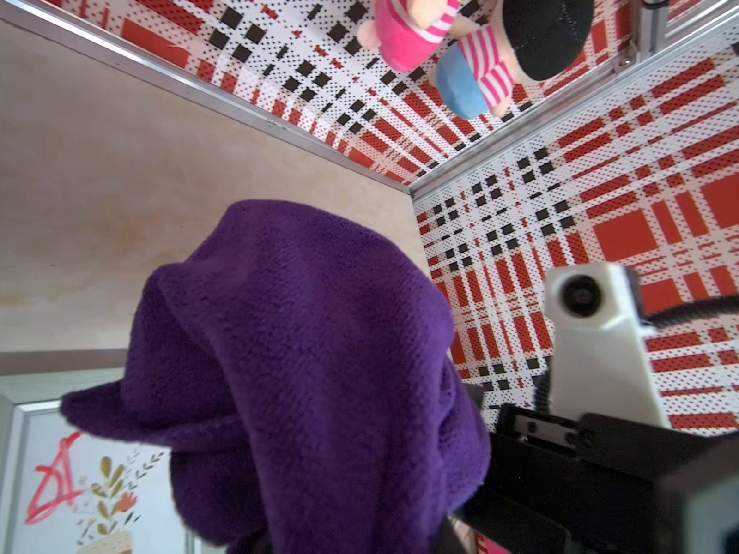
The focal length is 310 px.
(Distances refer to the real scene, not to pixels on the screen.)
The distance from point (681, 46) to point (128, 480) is 85.0 cm.
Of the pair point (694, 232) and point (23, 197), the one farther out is point (694, 232).
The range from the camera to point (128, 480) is 22.9 cm.
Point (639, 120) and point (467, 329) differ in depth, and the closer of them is point (639, 120).
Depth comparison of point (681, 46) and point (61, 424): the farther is point (681, 46).
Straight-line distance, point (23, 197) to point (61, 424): 16.2 cm.
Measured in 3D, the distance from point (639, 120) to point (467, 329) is 46.9 cm.
